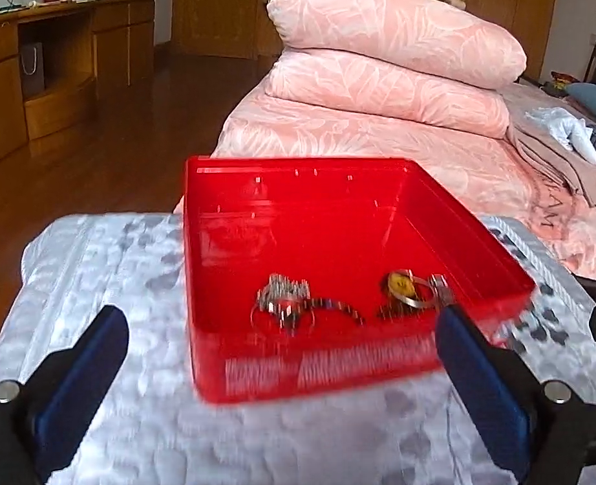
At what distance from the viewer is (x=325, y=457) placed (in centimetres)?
21.8

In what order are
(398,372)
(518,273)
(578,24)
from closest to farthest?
(398,372), (518,273), (578,24)

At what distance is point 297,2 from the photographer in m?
0.796

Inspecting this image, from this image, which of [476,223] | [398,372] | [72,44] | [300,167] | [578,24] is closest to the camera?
[398,372]

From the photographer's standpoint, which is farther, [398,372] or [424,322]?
[398,372]

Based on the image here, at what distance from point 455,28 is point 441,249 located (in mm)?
682

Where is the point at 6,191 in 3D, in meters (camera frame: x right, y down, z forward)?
(-1.105, -0.164, 1.205)

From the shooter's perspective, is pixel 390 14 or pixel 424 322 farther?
pixel 390 14

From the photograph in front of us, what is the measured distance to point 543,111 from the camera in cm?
106.5

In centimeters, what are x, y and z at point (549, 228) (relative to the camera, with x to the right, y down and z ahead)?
(58.2, -1.8, 79.0)

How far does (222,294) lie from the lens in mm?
322

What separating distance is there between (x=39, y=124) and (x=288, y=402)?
6.038 ft

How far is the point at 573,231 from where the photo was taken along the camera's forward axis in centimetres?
78.3

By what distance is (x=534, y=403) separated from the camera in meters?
0.069

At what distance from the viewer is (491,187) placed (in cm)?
76.6

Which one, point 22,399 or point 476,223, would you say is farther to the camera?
point 476,223

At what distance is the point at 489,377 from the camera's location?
8.2cm

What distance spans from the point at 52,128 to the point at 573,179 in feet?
6.701

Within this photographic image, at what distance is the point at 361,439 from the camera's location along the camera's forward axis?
230 millimetres

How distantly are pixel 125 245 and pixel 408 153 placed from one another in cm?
62.6

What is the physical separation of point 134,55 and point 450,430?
107.24 inches

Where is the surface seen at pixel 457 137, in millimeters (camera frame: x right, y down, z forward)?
(398, -252, 908)

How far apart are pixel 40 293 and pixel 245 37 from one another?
384.2cm
